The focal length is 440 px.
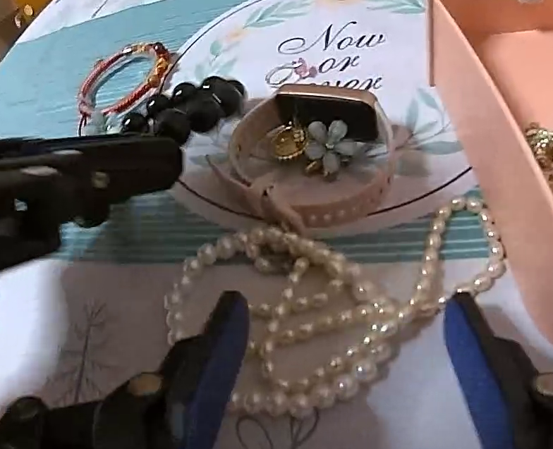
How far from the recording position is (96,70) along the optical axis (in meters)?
0.255

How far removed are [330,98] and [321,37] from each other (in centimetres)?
8.6

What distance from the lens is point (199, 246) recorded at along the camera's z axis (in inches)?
6.58

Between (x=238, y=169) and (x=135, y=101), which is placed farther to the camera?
(x=135, y=101)

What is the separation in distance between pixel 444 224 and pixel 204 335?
91 mm

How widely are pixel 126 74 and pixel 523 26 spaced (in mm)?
238

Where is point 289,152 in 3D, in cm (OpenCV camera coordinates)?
(0.5, -2.9, 17.2)

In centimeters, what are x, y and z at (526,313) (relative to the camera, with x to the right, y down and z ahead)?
(7.9, 3.0, 12.0)

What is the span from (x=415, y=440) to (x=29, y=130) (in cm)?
28.0

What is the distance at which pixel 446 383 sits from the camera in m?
0.117

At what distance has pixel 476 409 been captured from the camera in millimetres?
84

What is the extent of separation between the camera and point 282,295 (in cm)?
14.4

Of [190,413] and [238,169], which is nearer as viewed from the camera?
[190,413]

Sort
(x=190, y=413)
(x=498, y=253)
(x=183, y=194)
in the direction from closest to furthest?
(x=190, y=413) → (x=498, y=253) → (x=183, y=194)

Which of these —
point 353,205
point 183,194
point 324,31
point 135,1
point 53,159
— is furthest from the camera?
point 135,1

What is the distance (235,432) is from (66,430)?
0.210 ft

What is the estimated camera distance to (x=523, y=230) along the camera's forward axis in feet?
0.364

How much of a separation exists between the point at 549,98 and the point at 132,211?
7.65 inches

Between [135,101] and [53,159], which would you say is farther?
[135,101]

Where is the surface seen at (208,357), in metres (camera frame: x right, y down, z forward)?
(-0.016, 0.029, 0.092)

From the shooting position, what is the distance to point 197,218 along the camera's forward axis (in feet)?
0.573

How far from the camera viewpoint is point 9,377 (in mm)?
156

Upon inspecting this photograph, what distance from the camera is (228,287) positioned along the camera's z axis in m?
0.154
